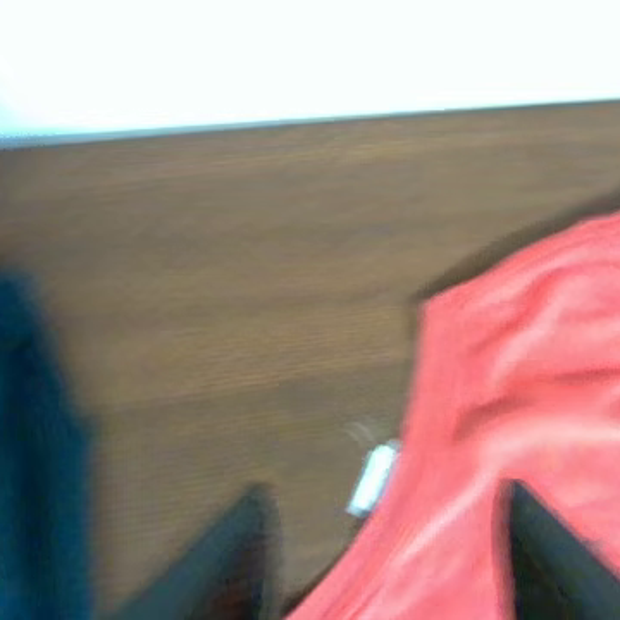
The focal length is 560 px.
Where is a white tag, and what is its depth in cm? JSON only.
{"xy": [383, 455], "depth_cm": 28.2}
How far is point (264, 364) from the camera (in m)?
0.283
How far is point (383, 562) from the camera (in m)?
0.269
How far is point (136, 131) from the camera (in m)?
0.300
